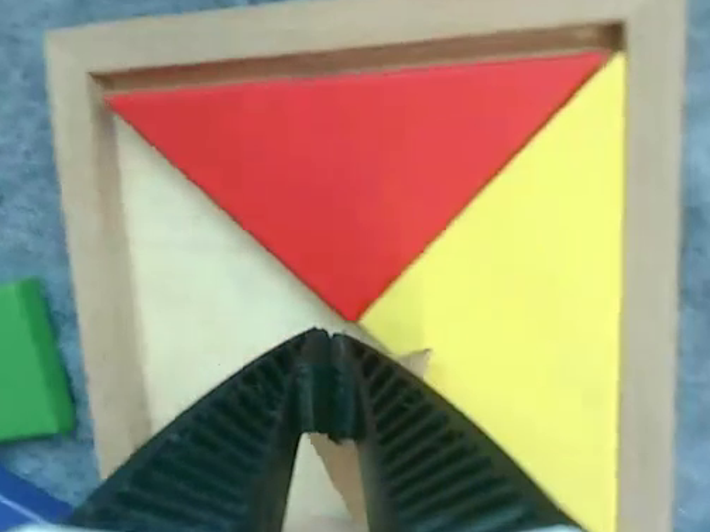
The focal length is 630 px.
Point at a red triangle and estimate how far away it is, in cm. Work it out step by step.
Pixel: (345, 170)
Opposite edges: (357, 73), (376, 297)
Apparent size = sqrt((376 - 357)^2 + (297 - 73)^2) = 225 px
Actual size: about 4.2 cm
Depth = focal length * actual size / apparent size = 630 * 4.2 / 225 = 11.8 cm
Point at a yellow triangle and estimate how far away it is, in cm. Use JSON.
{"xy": [511, 299], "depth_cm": 11.7}
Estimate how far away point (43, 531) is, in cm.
7.2
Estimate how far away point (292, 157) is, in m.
0.12
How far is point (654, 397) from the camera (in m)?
0.12
